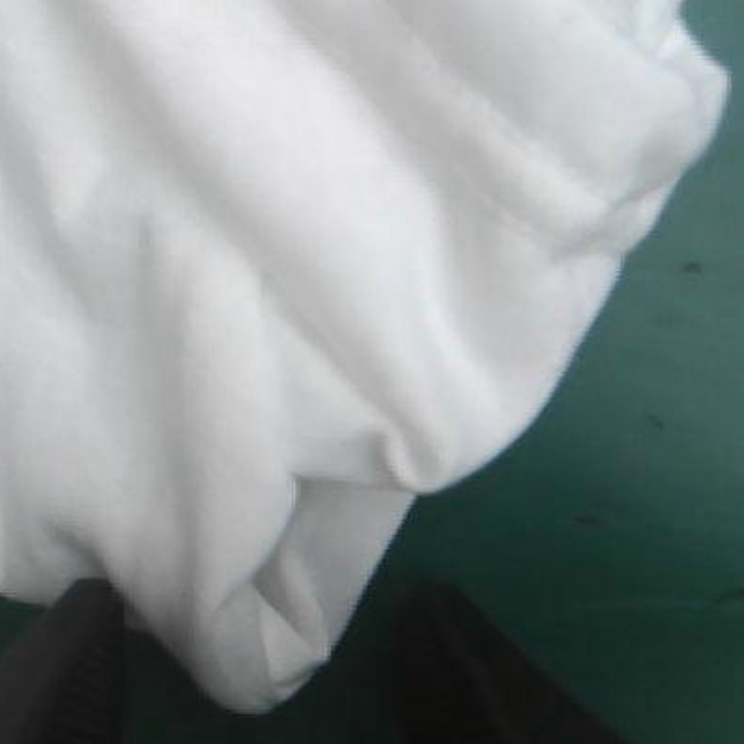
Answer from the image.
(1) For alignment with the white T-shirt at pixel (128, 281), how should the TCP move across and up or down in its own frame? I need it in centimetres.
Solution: 1.7 to the left; 4.7 up
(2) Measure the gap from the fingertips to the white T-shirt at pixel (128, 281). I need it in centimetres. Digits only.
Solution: 5.1
